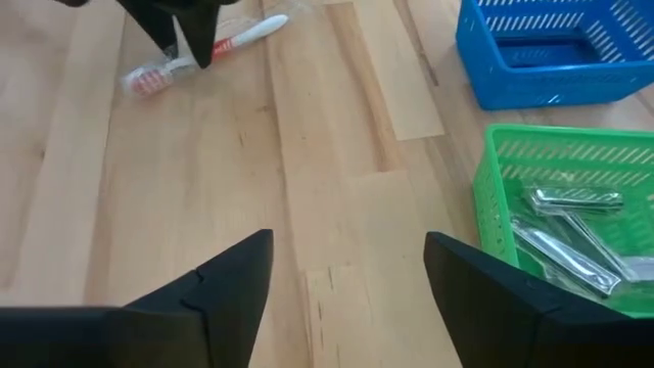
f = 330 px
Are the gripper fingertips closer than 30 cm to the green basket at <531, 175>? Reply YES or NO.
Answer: YES
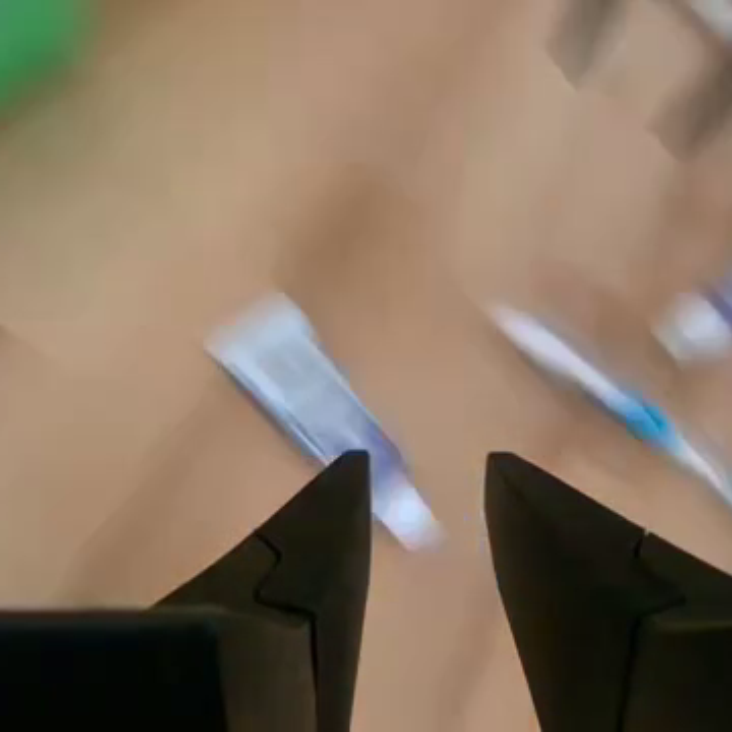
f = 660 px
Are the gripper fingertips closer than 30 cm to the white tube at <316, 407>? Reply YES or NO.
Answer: YES
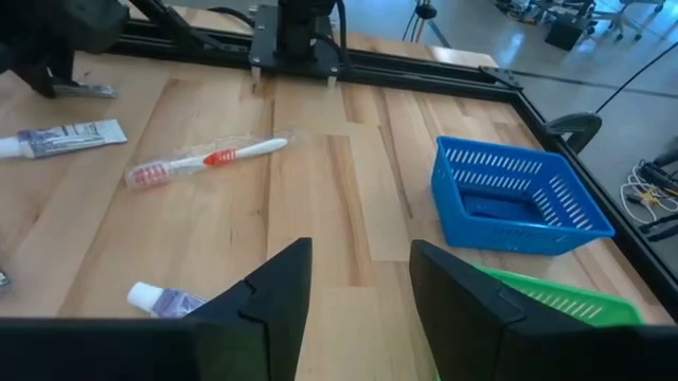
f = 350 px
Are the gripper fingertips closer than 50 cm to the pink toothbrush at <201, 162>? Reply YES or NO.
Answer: YES
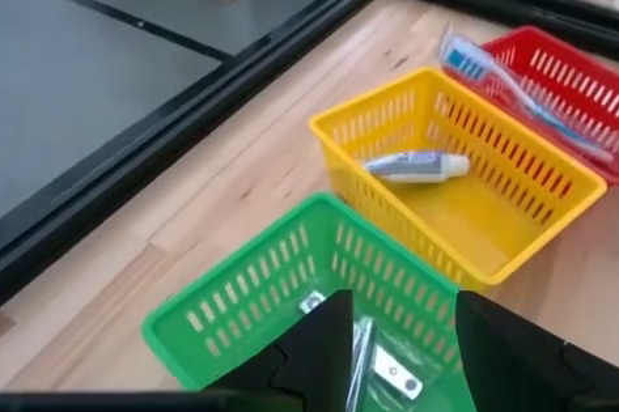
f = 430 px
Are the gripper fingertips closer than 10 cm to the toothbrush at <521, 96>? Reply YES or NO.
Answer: NO
